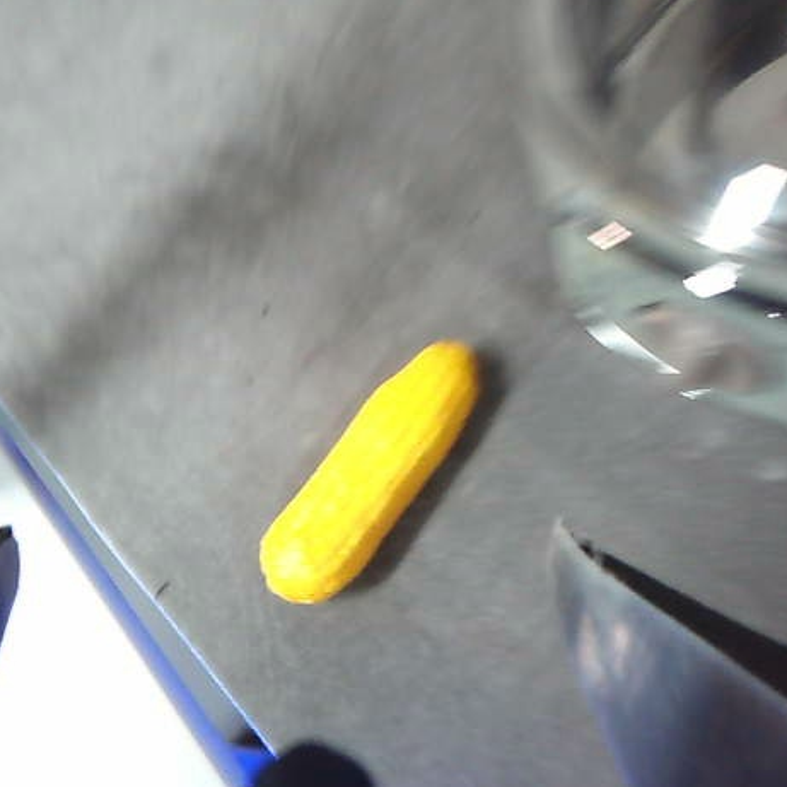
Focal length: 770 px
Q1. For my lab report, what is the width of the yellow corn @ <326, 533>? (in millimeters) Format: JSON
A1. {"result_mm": 40}

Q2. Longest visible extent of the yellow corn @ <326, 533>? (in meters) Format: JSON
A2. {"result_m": 0.137}

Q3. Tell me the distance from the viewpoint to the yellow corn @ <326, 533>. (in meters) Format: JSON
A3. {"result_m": 0.323}

